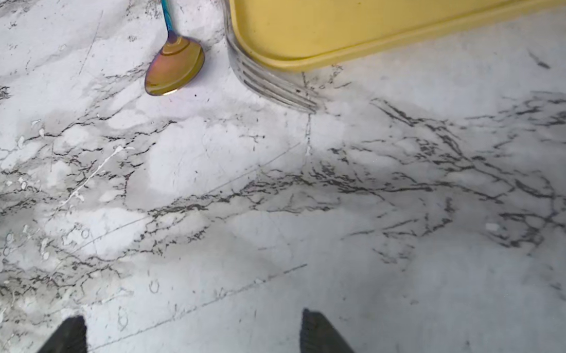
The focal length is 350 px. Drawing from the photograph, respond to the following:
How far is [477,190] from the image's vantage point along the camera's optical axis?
169mm

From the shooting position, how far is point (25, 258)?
0.185 metres

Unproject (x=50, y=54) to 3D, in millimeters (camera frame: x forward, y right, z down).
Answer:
(230, -181, -89)

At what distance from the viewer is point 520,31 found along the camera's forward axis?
185 mm

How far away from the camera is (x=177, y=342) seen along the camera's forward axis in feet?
0.537

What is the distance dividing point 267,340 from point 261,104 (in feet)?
0.358

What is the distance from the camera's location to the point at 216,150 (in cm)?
18.9

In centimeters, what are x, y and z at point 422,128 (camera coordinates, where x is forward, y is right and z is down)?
(17.8, 5.9, -2.2)

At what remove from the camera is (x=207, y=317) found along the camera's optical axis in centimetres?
16.6

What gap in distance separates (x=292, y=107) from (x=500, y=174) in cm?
8.9

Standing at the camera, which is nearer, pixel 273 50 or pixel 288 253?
pixel 288 253

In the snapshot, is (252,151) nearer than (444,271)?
No

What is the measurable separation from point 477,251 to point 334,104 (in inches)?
3.20

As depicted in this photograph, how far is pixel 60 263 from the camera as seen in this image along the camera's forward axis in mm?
181

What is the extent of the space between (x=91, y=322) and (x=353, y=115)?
0.168 meters

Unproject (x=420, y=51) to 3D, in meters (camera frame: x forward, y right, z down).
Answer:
(0.190, 0.064, -0.059)

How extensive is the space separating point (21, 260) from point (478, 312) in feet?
0.755

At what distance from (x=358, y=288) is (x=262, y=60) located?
0.111 meters

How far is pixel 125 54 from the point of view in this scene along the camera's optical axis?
0.217 m

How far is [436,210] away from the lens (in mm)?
168

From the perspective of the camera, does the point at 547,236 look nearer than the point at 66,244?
Yes
